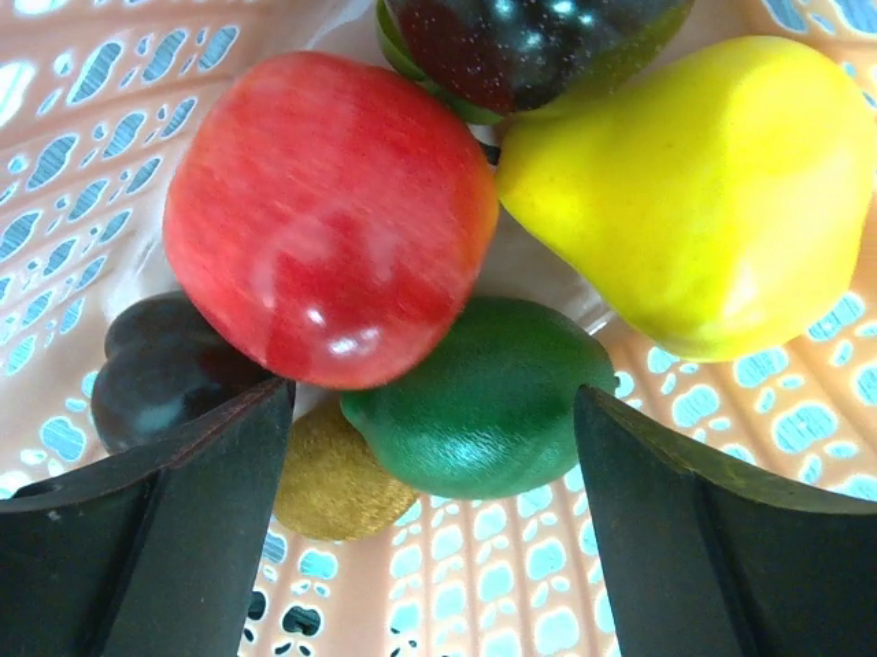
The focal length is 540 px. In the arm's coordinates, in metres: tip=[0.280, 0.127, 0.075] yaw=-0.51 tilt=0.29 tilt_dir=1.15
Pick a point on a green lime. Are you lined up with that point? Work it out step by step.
Green lime: pixel (480, 404)
Going straight down, the gripper lands at: (430, 391)
Offset right in the picture ≈ 0.013 m
Offset up in the picture ≈ -0.001 m
Picture right, in the arm's axes = (cos(yaw), sin(yaw)) = (cos(-0.51), sin(-0.51)) = (0.873, -0.488)
Picture up, in the arm's axes = (-sin(yaw), cos(yaw)) = (0.488, 0.873)
Move = offset right * picture right + offset up * picture up = 0.013 * (0.873, -0.488) + (-0.001) * (0.488, 0.873) = (0.011, -0.007) m
Target = tip + move = (0.280, 0.127) + (0.011, -0.007) = (0.291, 0.120) m
Distance to move = sqrt(0.011^2 + (-0.007)^2) = 0.013 m
Lined up (within 0.02 m)? 0.013 < 0.02, so yes
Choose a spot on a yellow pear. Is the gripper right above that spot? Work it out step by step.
Yellow pear: pixel (699, 192)
Going straight down, the gripper lands at: (430, 391)
Offset right in the picture ≈ 0.059 m
Offset up in the picture ≈ 0.058 m
Picture right, in the arm's axes = (cos(yaw), sin(yaw)) = (cos(-0.51), sin(-0.51)) = (0.873, -0.488)
Picture up, in the arm's axes = (-sin(yaw), cos(yaw)) = (0.488, 0.873)
Move = offset right * picture right + offset up * picture up = 0.059 * (0.873, -0.488) + 0.058 * (0.488, 0.873) = (0.080, 0.022) m
Target = tip + move = (0.280, 0.127) + (0.080, 0.022) = (0.360, 0.149) m
Distance to move = sqrt(0.080^2 + 0.022^2) = 0.083 m
Lined up (within 0.02 m)? 0.083 >= 0.02, so no
